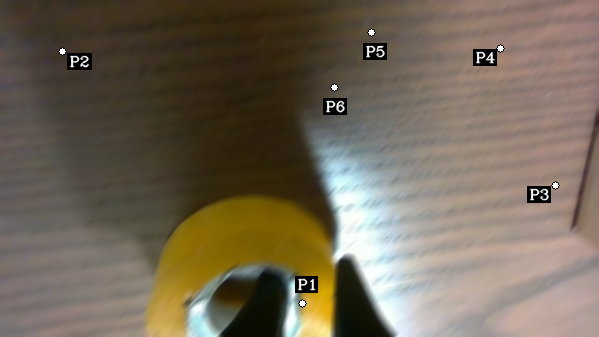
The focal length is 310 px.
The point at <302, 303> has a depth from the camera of 8.4cm.
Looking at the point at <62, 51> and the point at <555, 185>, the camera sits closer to the point at <62, 51>.
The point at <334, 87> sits 8.0cm from the camera.
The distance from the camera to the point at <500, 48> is 8.2cm.
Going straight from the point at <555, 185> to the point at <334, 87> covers 9.0cm.
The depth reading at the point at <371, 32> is 7.5cm.
